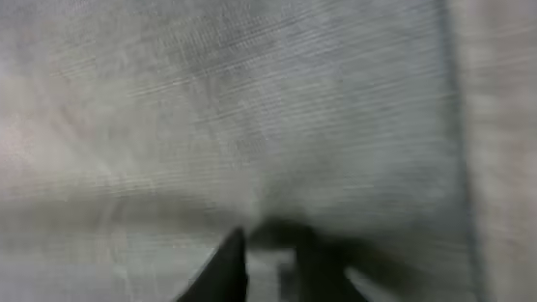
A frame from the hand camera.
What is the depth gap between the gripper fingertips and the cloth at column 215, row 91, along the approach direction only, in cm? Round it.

1 cm.

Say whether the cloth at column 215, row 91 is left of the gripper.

Yes.

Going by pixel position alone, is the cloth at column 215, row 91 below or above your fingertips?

Above.

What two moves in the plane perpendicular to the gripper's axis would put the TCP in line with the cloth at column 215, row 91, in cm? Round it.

Left by 2 cm; up by 4 cm.

